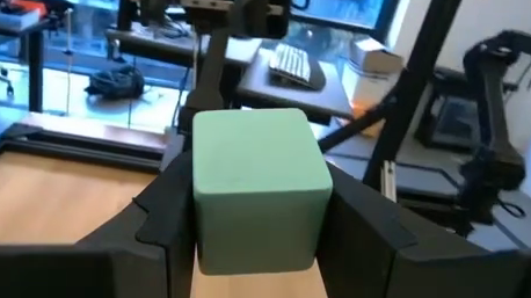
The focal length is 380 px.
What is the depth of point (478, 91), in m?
0.806
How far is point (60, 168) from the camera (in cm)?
70.5
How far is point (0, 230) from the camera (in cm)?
54.0
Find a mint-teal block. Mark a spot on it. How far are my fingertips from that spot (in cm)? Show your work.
Where the fingertips would meet: at (252, 174), depth ≈ 11.0 cm
Mint-teal block: at (259, 181), depth ≈ 8.2 cm
Ahead = object depth - fingertip depth = 8.2 - 11.0 = -2.8 cm
Right of the fingertips ≈ -0.1 cm
Down from the fingertips ≈ -0.3 cm
Distance = √(ahead² + right² + down²) = √((-2.8)² + (-0.1)² + (-0.3)²) = 2.8 cm
